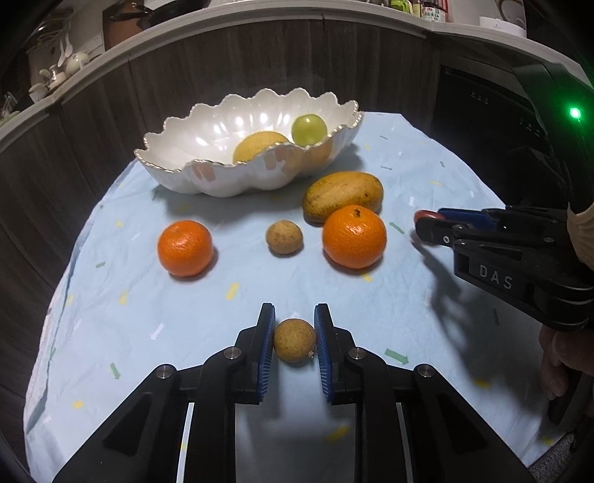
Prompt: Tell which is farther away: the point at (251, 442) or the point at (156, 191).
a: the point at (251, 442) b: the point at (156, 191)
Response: b

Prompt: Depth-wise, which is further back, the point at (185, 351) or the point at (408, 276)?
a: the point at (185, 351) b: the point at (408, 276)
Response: b

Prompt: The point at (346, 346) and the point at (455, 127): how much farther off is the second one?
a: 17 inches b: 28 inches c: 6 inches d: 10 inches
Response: a

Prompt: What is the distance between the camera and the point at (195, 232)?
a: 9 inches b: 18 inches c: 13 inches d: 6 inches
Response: d

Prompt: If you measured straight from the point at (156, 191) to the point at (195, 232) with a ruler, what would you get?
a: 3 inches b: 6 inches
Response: b

